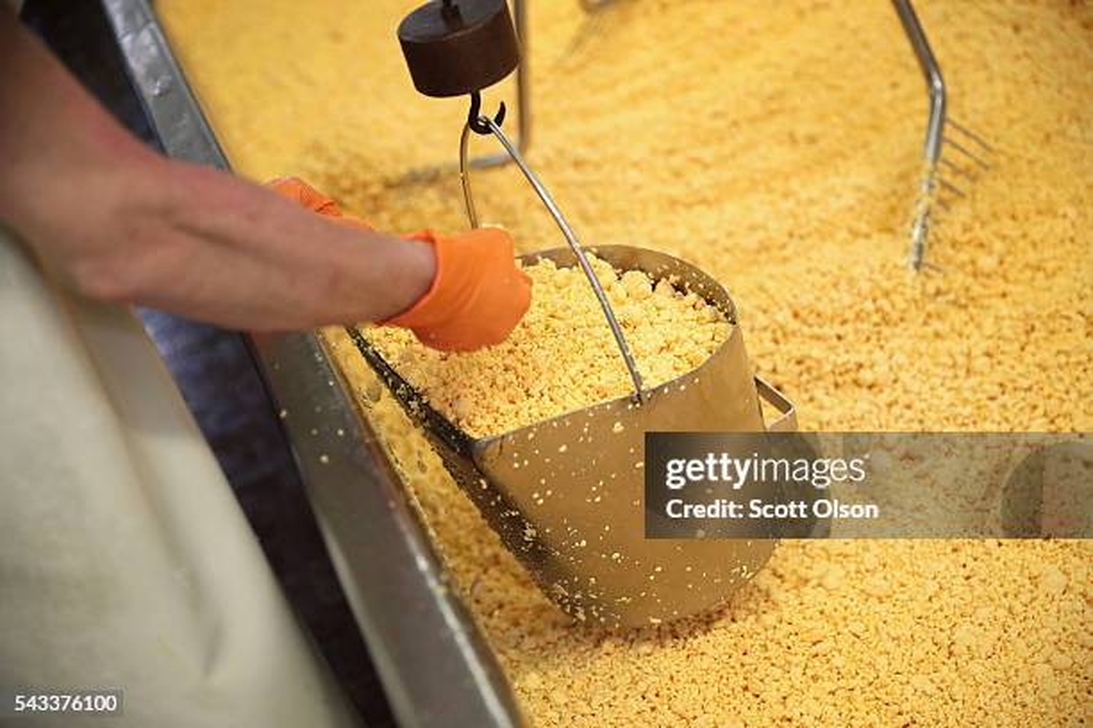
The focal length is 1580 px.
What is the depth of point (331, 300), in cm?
113.1
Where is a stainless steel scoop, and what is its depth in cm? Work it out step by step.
Location: (602, 464)
Edge pixels: (492, 122), (642, 621)
Size in pixels = sqrt((642 - 492)**2 + (621 - 122)**2) = 521 px
Actual size ~ 44.0 cm
Distance = focal length * actual size / size in pixels = 1580 * 44.0 / 521 = 133.4 cm
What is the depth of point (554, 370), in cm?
133.0
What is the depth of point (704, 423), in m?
1.322
